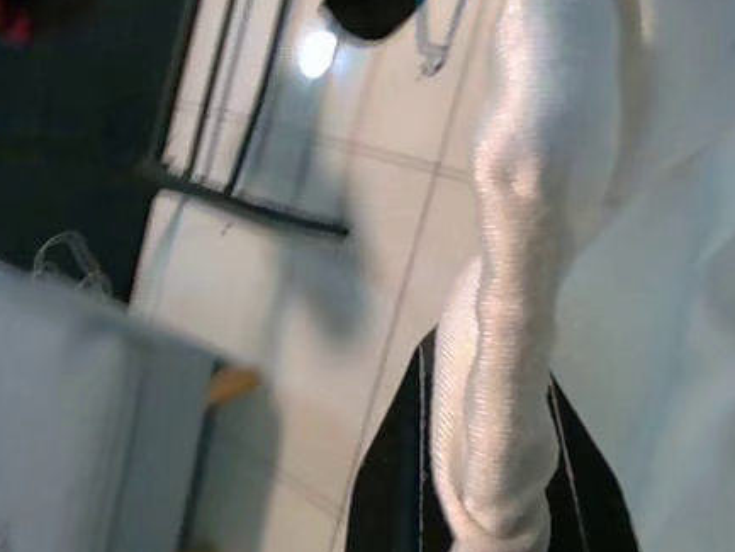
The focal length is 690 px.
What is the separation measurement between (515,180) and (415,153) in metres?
0.92

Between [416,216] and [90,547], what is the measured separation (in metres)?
0.60

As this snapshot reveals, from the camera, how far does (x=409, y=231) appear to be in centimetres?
96.6

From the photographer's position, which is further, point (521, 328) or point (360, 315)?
point (360, 315)

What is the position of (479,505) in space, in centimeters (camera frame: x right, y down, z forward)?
(1.0, 2.1, 6.3)

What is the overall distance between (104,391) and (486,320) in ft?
2.95

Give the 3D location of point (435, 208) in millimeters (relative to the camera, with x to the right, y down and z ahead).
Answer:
(95, -96, 945)

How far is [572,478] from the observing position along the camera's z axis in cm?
7.3

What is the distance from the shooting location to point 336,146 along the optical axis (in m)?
1.05

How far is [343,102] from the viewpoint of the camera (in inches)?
41.05

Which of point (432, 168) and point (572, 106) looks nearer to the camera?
point (572, 106)

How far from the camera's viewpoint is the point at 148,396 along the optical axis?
0.94 meters

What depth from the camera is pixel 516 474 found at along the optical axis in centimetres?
6.1

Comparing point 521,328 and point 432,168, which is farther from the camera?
point 432,168

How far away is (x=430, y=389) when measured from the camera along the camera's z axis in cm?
7.7

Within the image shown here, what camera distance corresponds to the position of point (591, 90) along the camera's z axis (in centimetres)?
6.6

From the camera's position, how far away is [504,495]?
6.2 centimetres

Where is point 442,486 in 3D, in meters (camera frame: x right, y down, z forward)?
(0.007, 0.021, 0.067)

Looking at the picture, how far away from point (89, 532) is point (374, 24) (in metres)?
0.79

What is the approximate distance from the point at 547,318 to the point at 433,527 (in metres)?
0.02

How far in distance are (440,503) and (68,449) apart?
36.11 inches
